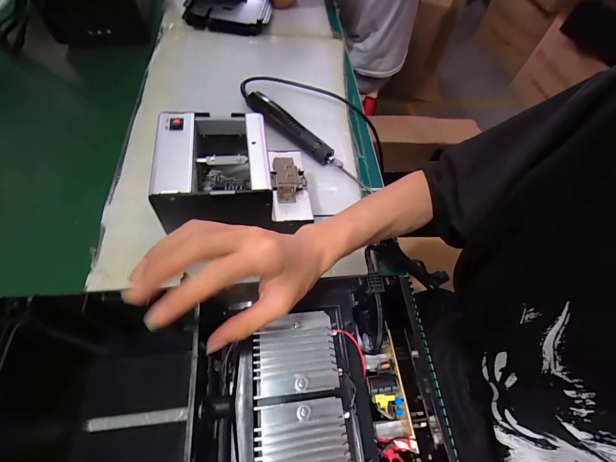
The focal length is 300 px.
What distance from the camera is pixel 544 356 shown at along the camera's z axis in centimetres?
25.2

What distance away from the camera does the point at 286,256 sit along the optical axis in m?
0.222

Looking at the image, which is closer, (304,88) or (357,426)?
(357,426)

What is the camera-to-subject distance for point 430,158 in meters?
1.104

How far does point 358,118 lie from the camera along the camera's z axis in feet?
1.994

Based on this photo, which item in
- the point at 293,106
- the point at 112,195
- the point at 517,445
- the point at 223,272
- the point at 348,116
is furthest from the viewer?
the point at 348,116

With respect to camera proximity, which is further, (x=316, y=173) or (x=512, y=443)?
(x=316, y=173)

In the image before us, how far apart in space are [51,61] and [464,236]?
932mm

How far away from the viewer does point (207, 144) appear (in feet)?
1.286

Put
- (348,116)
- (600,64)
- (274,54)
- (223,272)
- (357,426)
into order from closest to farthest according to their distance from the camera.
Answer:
(223,272) < (357,426) < (348,116) < (274,54) < (600,64)

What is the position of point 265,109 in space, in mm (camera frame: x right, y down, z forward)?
(-78, -222, 551)

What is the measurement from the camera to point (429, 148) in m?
1.067

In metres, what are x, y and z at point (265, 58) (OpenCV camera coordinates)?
(-0.098, -0.398, 0.691)

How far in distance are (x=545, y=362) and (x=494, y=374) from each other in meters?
0.067

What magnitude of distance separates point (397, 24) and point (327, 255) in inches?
37.51

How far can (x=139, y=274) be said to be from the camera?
0.183 meters

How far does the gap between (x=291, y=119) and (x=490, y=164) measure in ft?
1.132

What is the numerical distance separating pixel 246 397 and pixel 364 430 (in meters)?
0.104

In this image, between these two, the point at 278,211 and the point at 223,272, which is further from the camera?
the point at 278,211

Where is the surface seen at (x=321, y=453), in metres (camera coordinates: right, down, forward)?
(0.011, 0.182, 0.245)

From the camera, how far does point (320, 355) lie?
0.281 metres

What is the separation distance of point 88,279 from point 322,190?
0.355 meters

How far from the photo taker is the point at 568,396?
9.05 inches
